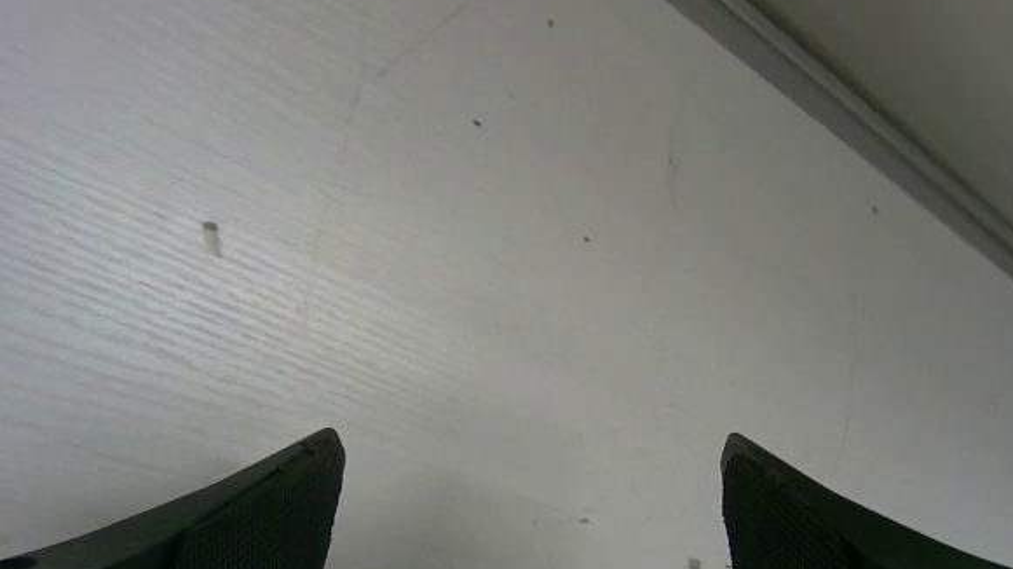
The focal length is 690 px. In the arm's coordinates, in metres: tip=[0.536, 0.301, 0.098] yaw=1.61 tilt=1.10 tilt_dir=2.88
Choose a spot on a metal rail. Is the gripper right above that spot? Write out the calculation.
Metal rail: at (837, 102)
Where the gripper would land: (417, 452)
Gap right in the image ≈ 0.206 m
Gap up in the image ≈ 0.175 m
Image right, in the arm's axes = (cos(yaw), sin(yaw)) = (cos(1.61), sin(1.61)) = (-0.039, 0.999)
Image up, in the arm's axes = (-sin(yaw), cos(yaw)) = (-0.999, -0.039)
Move = gap right · image right + gap up · image up = 0.206 · (-0.039, 0.999) + 0.175 · (-0.999, -0.039) = (-0.183, 0.199) m
Target = tip + move = (0.536, 0.301) + (-0.183, 0.199) = (0.353, 0.500) m
Length of the move = √((-0.183)² + 0.199²) = 0.270 m
Lined up (within 0.02 m)? 0.270 ≥ 0.02, so no
